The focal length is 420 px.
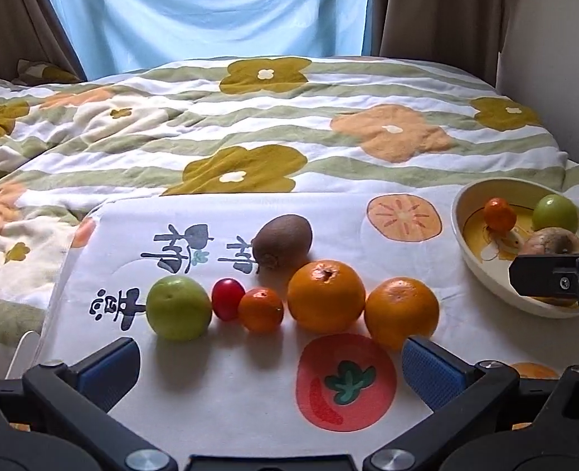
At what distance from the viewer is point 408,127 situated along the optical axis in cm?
96.3

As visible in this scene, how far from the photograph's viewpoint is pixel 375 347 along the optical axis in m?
0.314

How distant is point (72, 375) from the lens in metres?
0.096

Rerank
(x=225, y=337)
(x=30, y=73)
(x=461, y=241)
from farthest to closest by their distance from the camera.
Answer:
(x=30, y=73)
(x=461, y=241)
(x=225, y=337)

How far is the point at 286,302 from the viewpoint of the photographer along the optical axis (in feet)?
1.150

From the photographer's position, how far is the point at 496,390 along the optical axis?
3.21 inches

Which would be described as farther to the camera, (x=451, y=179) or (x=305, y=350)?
(x=451, y=179)

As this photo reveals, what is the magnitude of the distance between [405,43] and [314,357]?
1442 millimetres

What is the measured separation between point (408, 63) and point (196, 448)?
1.309 metres

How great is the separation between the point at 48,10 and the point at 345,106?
1.228m

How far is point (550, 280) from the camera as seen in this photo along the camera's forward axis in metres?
0.158

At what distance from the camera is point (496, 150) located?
892 millimetres

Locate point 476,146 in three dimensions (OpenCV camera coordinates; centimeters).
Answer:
(45.1, -21.5, 91.4)

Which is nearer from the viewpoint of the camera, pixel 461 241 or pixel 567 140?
pixel 461 241

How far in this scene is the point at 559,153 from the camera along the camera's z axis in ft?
2.728

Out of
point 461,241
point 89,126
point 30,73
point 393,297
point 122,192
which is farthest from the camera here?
point 30,73

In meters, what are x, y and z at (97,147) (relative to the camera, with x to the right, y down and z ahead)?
(-0.469, -0.220, 0.931)

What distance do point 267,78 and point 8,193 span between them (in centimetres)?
79.0

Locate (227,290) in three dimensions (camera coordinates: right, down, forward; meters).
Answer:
(-0.049, 0.043, 0.325)

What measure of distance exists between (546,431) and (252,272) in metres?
0.325

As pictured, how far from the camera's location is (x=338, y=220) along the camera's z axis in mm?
430

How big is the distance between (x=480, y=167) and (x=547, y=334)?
0.613 m

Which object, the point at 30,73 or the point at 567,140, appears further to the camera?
the point at 30,73
